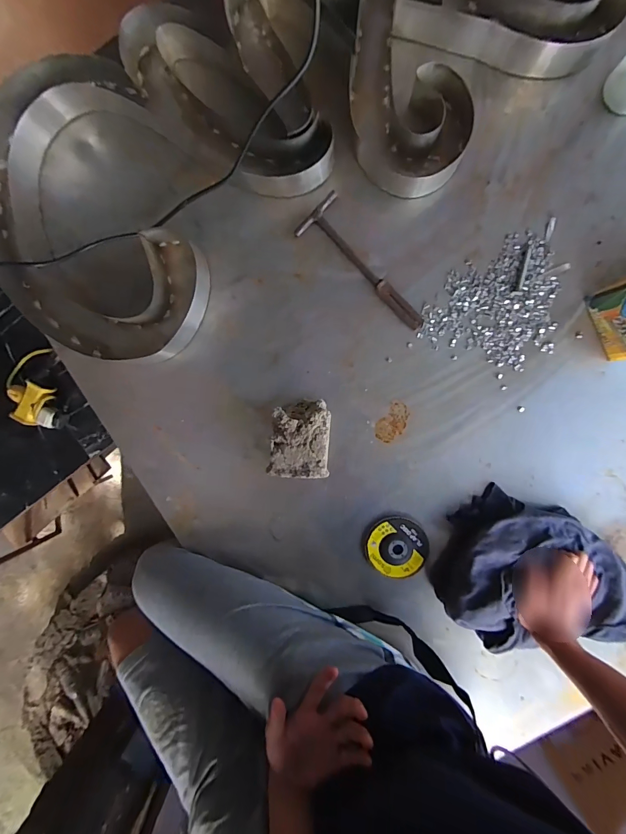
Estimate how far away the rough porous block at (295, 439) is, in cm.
53.3
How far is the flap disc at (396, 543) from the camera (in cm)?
56.0
